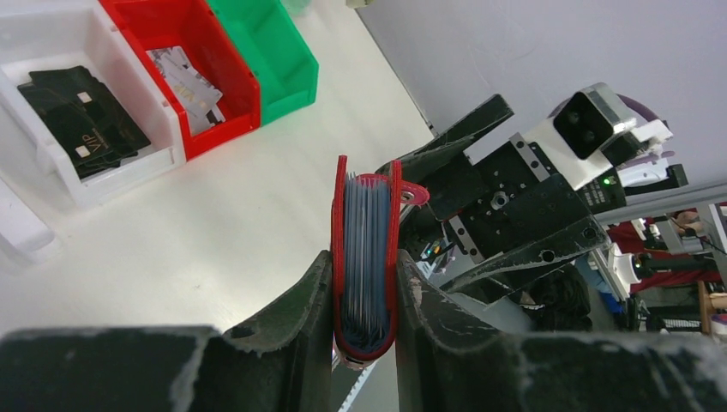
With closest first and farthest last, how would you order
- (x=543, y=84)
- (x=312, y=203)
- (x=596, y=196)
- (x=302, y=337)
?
(x=302, y=337) → (x=596, y=196) → (x=312, y=203) → (x=543, y=84)

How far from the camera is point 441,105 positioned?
0.895m

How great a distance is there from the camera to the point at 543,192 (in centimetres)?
27.6

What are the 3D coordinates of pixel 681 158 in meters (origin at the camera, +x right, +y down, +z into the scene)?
(0.602, -0.094, 0.706)

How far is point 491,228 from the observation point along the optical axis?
307 millimetres

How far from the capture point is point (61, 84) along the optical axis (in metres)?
0.393

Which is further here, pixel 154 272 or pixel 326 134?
pixel 326 134

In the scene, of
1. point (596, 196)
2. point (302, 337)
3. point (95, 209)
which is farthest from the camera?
point (95, 209)

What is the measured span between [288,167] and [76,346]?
0.550 m

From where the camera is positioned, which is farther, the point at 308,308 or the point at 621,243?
the point at 621,243

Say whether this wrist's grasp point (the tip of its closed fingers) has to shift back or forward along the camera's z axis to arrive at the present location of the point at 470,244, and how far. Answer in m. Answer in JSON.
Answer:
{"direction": "forward", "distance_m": 0.158}

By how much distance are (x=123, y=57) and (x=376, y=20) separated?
0.582 metres

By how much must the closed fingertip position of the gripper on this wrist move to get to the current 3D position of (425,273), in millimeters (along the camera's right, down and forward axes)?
(109, 109, 564)

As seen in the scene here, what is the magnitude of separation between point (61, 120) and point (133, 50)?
10.5 centimetres

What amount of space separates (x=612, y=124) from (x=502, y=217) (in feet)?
0.325

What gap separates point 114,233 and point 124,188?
5.1 centimetres

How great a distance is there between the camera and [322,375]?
3.96 inches

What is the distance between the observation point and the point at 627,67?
0.668 meters

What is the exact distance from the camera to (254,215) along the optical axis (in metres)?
0.513

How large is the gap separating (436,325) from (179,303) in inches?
16.87

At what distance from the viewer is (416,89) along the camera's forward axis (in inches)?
34.56

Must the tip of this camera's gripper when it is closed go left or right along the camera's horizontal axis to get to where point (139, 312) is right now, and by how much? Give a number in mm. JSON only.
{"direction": "left", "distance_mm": 247}

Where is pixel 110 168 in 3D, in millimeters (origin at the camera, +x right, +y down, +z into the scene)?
(-286, -42, 404)

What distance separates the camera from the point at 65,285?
0.361 m

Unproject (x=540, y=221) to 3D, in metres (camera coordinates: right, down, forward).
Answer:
(0.128, 0.011, 0.276)

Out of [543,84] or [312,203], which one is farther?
[543,84]

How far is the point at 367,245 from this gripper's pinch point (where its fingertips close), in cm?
2.2
